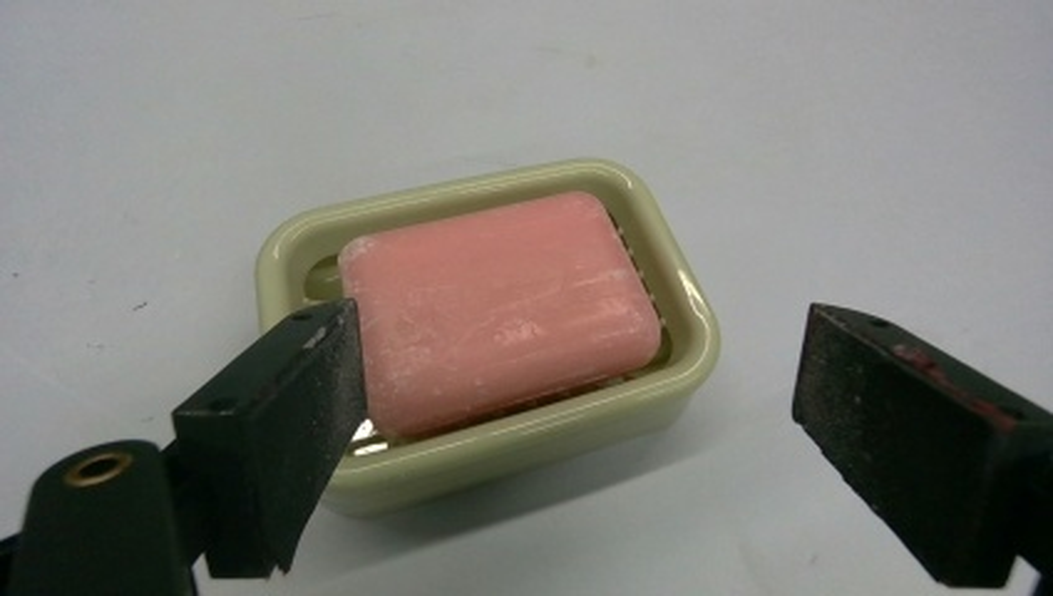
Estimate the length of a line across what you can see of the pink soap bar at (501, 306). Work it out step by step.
Actual size ~ 5.3 cm
Opposite edges: (481, 211), (522, 405)
Size in the image = sqrt((522 - 481)**2 + (405 - 211)**2) = 198 px
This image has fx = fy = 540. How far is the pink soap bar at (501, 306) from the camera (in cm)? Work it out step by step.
Depth = focal length * actual size / size in the image = 540 * 5.3 / 198 = 14.5 cm
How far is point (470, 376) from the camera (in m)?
0.130
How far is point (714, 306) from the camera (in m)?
0.193
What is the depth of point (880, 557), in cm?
15.6
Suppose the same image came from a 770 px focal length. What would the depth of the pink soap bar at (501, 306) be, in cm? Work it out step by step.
Depth = focal length * actual size / size in the image = 770 * 5.3 / 198 = 20.6 cm
